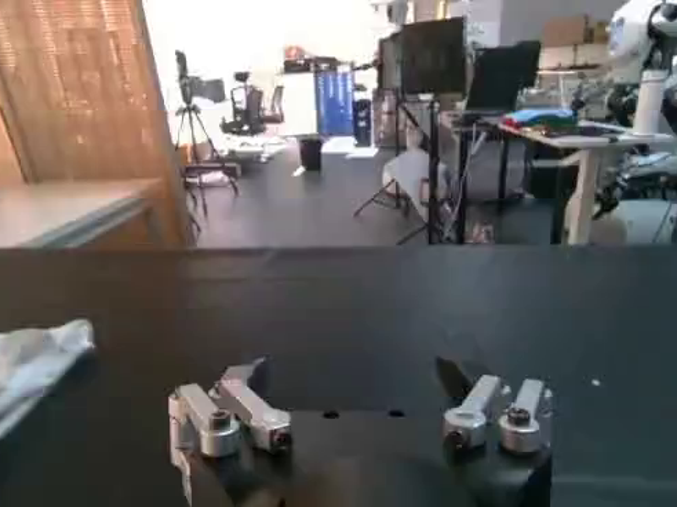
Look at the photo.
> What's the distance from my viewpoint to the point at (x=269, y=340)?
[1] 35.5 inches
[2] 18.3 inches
[2] 18.3 inches
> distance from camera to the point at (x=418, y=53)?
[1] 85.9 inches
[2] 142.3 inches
[1] 85.9 inches
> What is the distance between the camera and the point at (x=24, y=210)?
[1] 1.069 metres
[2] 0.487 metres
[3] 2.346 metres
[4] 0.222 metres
[1] 1.069 metres
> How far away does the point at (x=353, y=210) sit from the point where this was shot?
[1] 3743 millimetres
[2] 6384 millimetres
[1] 3743 millimetres
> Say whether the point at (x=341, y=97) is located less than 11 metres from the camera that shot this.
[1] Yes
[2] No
[1] Yes
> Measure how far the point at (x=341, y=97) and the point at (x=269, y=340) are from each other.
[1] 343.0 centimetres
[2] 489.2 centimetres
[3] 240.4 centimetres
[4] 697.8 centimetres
[4] 697.8 centimetres
